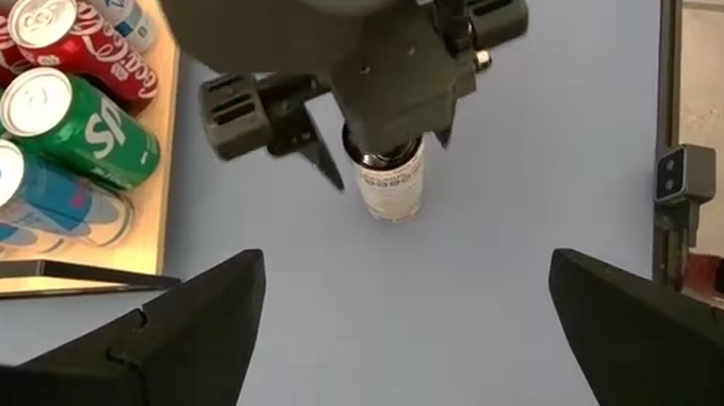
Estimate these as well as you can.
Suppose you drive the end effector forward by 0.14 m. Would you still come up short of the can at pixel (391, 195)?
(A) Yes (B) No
A
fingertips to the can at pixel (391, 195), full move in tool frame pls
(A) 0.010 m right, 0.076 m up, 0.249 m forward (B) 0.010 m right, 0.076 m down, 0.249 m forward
B
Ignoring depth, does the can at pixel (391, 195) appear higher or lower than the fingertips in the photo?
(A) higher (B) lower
A
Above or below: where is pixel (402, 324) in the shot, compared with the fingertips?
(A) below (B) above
A
